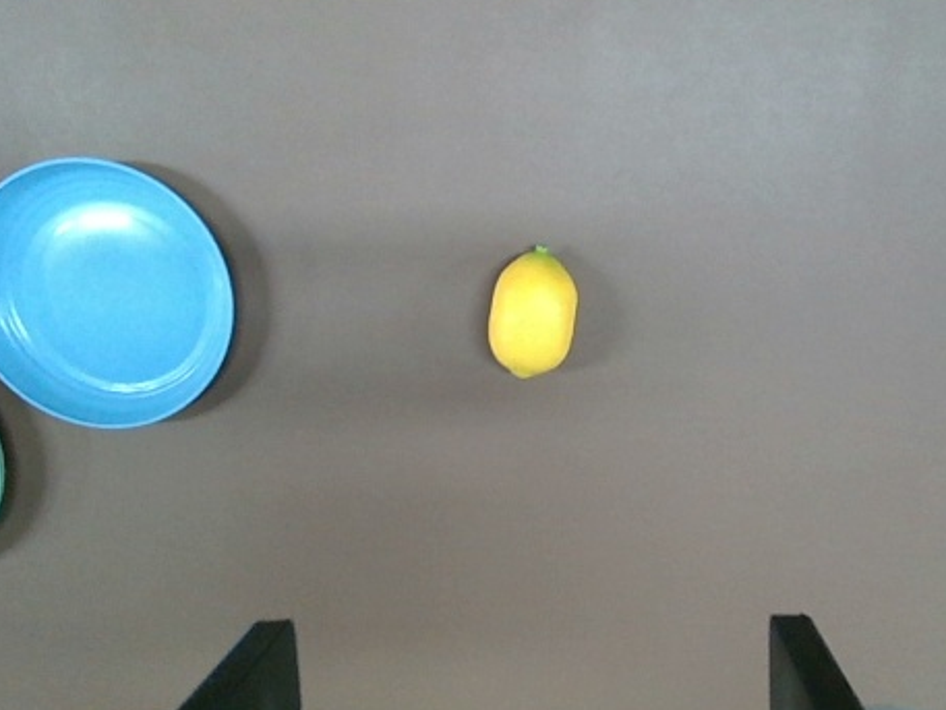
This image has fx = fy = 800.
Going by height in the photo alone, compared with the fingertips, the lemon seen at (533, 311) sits higher.
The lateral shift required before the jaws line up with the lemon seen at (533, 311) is 2.3 centimetres left.
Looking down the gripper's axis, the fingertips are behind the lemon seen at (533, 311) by 38.1 centimetres.
